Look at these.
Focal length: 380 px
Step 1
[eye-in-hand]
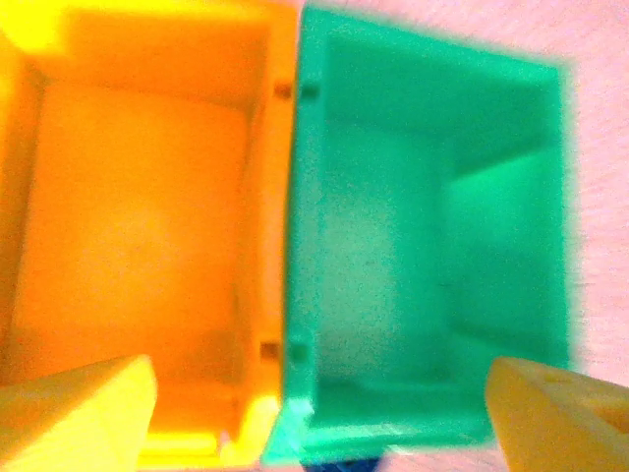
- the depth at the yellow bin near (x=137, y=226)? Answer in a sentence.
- Relative to the camera, the yellow bin near (x=137, y=226) sits at a depth of 18.5cm.
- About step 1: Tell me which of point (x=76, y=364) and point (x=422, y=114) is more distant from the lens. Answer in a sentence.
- In terms of distance to the camera, between point (x=76, y=364) and point (x=422, y=114) the larger belongs to point (x=422, y=114).
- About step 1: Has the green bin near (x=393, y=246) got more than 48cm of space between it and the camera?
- no
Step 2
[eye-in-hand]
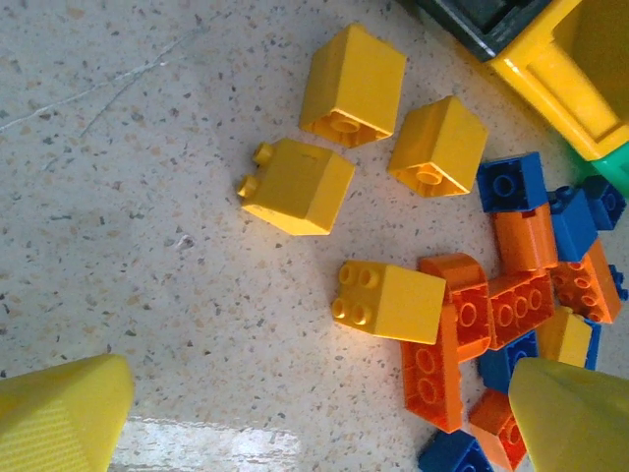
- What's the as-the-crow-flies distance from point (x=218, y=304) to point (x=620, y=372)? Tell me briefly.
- The straight-line distance between point (x=218, y=304) and point (x=620, y=372) is 38.0cm.
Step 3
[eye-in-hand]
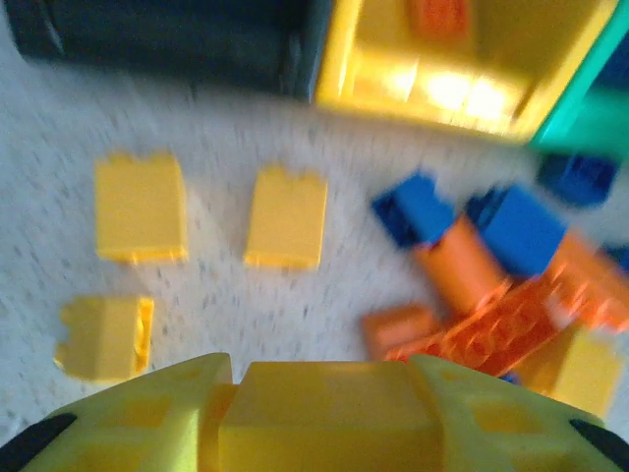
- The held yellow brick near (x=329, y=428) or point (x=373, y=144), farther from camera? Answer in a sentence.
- For the held yellow brick near (x=329, y=428) versus point (x=373, y=144), the deeper object is point (x=373, y=144).
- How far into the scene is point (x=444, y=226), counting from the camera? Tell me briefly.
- Point (x=444, y=226) sits 18.0cm from the camera.
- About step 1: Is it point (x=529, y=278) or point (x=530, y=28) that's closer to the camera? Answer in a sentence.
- Of the two, point (x=529, y=278) and point (x=530, y=28), the one nearest the camera is point (x=529, y=278).
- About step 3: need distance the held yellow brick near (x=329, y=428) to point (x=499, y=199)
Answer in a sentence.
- As the crow flies, the held yellow brick near (x=329, y=428) to point (x=499, y=199) is 16.6cm.
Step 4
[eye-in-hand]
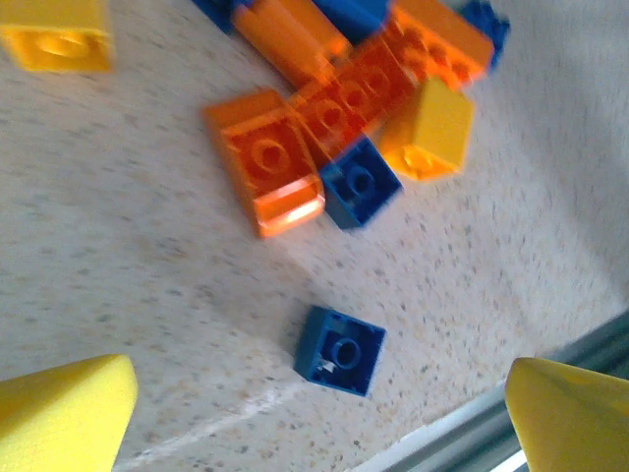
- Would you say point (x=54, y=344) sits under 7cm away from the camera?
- no
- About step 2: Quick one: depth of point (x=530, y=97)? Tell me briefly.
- Point (x=530, y=97) has a depth from the camera of 22.2cm.
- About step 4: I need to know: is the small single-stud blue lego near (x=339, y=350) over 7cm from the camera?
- yes
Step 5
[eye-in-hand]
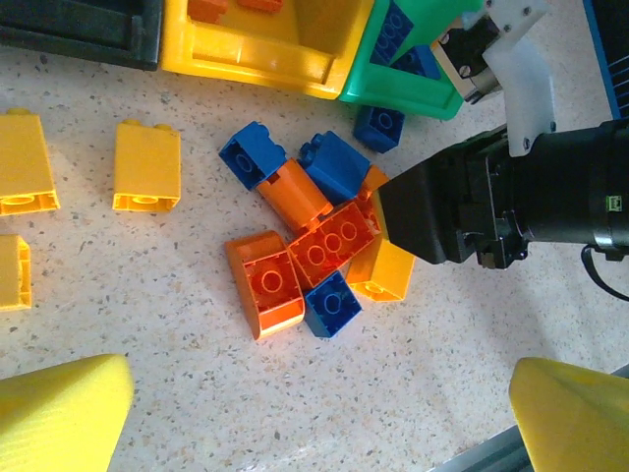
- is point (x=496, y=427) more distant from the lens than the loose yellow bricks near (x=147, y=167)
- yes
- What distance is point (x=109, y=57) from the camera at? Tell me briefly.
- From the viewpoint of this photo, point (x=109, y=57) is 20.0cm away.
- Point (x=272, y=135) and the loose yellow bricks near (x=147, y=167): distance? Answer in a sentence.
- Taking depth into account, point (x=272, y=135) and the loose yellow bricks near (x=147, y=167) are 10.3cm apart.
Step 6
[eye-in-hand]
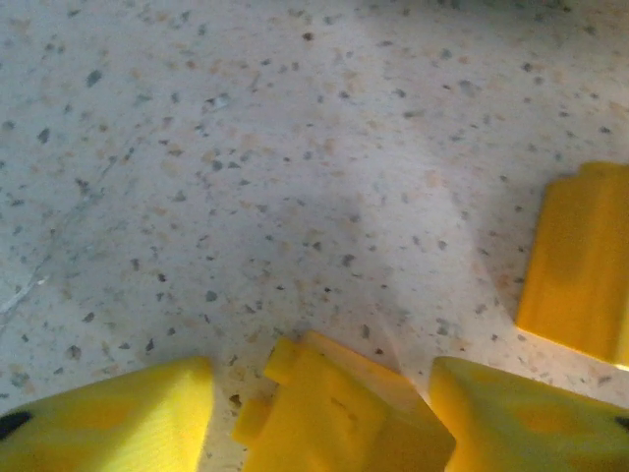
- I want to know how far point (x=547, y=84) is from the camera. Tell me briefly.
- The distance from the camera to point (x=547, y=84) is 9.9cm.
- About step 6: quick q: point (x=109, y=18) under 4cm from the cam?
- no
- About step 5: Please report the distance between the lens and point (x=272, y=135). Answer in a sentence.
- Relative to the camera, point (x=272, y=135) sits at a depth of 27.4cm.
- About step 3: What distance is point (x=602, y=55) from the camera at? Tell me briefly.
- The camera sees point (x=602, y=55) at a depth of 17.5cm.
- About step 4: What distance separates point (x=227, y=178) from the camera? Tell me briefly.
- Along the camera's viewing axis, point (x=227, y=178) is 17.4cm out.
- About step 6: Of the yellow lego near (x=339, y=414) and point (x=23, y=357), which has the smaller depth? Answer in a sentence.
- The yellow lego near (x=339, y=414) and point (x=23, y=357) differ in depth, and the closer of them is the yellow lego near (x=339, y=414).
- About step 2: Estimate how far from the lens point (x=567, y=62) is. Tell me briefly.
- Point (x=567, y=62) lies at roughly 21.1cm from the camera.
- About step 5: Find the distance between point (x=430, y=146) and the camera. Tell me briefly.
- The estimated depth of point (x=430, y=146) from the camera is 35.6cm.
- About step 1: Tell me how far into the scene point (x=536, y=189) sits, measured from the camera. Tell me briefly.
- Measured from the camera, point (x=536, y=189) is 16.8cm away.
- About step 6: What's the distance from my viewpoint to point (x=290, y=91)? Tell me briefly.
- The estimated depth of point (x=290, y=91) from the camera is 9.6cm.
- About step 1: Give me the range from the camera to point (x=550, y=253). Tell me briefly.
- The image puts point (x=550, y=253) at a depth of 15.8cm.
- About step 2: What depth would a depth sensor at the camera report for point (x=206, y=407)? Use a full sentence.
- The distance from the camera to point (x=206, y=407) comes out to 15.8cm.
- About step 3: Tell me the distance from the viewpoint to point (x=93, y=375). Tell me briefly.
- From the lens, point (x=93, y=375) is about 13.8cm away.
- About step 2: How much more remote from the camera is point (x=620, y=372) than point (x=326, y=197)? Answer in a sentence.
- The additional distance from the camera to point (x=620, y=372), beyond point (x=326, y=197), is 19.3cm.
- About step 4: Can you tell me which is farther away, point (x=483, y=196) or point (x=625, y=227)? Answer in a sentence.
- Looking at point (x=483, y=196) and point (x=625, y=227), the one further back is point (x=625, y=227).
